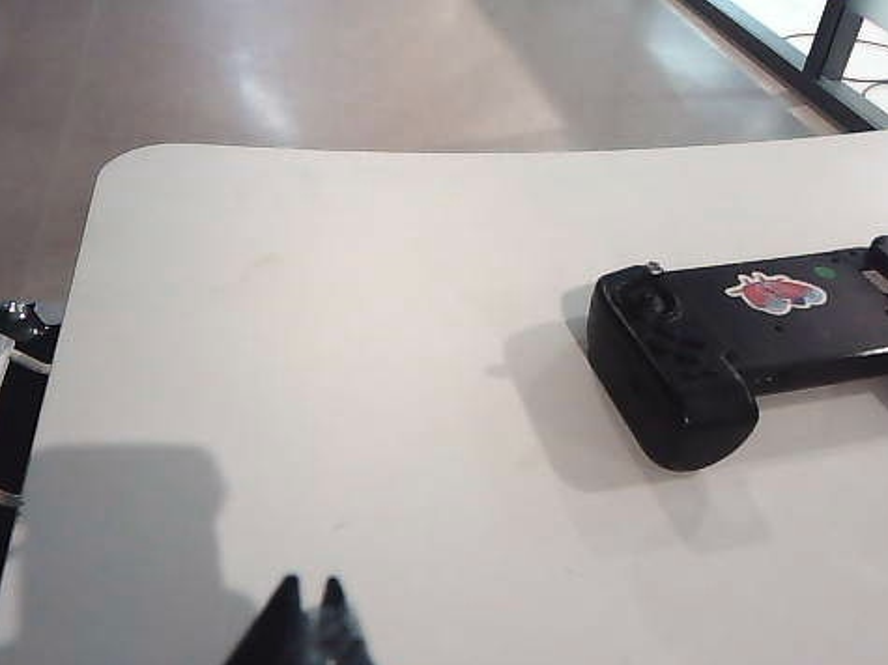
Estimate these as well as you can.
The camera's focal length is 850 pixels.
Question: Left/right offset of the red cartoon sticker seen at (774, 296) with respect to the end effector?
Answer: Roughly 8.1 in right.

Question: how far is the red cartoon sticker seen at (774, 296) in front of gripper along the direction its pointing
Answer: 12.4 in along the approach axis.

